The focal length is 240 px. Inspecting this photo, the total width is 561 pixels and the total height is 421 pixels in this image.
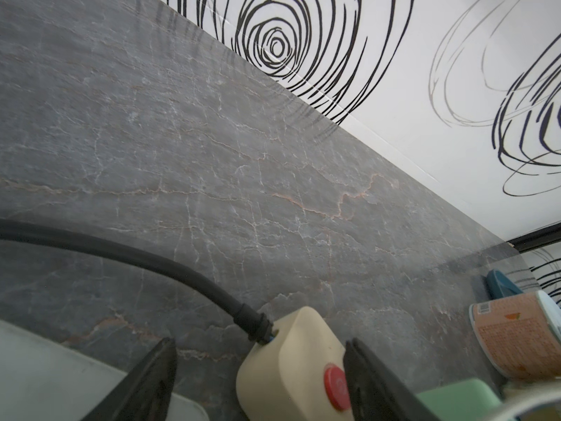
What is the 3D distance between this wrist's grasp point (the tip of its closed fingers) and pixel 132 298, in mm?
61

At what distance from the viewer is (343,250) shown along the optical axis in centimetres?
21.1

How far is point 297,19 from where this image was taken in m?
0.293

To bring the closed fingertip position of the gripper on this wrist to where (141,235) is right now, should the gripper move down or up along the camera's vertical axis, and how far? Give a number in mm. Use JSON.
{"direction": "up", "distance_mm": 39}

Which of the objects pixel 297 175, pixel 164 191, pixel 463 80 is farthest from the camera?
pixel 463 80

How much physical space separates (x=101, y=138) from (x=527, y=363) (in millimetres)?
406

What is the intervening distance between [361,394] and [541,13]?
452 mm

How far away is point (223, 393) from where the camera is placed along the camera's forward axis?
0.105 m

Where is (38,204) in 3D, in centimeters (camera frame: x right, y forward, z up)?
(-10.7, 9.5, 0.2)

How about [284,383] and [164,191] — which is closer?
[284,383]

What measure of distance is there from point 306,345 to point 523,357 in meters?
0.280

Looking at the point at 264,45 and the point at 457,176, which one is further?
the point at 457,176

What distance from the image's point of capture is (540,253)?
636mm

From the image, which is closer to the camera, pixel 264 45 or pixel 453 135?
pixel 264 45

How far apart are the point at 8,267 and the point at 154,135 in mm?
98

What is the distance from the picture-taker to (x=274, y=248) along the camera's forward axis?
6.50 inches

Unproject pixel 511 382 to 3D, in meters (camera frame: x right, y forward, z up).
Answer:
(0.235, 0.259, -0.165)

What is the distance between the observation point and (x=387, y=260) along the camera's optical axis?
0.247 m

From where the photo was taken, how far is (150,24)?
20.4cm

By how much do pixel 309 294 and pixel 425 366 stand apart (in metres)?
0.124

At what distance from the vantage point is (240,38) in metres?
0.299

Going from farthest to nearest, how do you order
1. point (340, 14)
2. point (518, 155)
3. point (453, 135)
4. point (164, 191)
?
point (518, 155) > point (453, 135) > point (340, 14) > point (164, 191)

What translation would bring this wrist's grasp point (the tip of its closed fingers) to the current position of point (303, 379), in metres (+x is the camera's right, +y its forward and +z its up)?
(0.017, 0.002, -0.013)

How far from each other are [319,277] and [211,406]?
104 mm

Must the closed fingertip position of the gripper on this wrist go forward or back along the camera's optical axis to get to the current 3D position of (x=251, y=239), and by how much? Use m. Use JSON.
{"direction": "forward", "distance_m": 0.062}

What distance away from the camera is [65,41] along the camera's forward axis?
0.467 feet

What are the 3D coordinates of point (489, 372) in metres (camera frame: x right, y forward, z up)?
(0.213, 0.257, -0.155)
